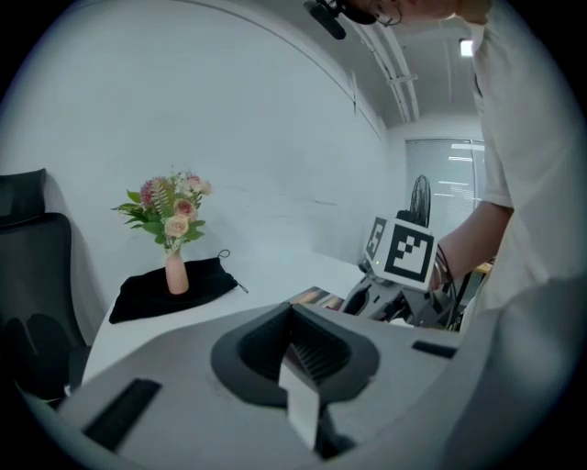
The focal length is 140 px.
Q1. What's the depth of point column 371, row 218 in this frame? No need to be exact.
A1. I'd estimate 58 in.

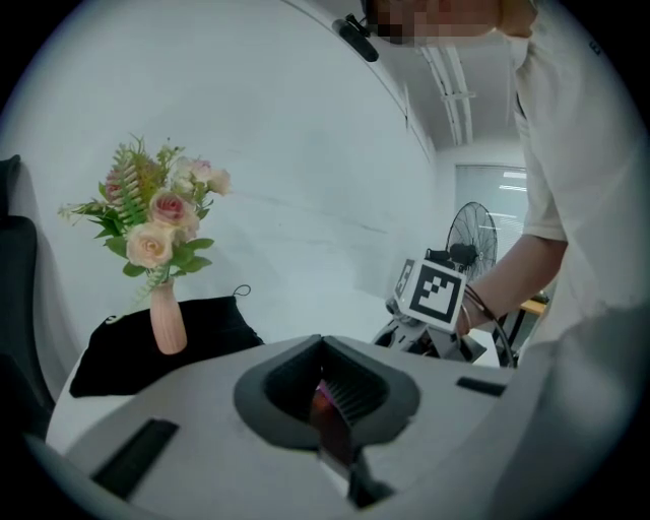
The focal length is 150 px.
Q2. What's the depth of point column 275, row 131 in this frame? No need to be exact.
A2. I'd estimate 14 in.

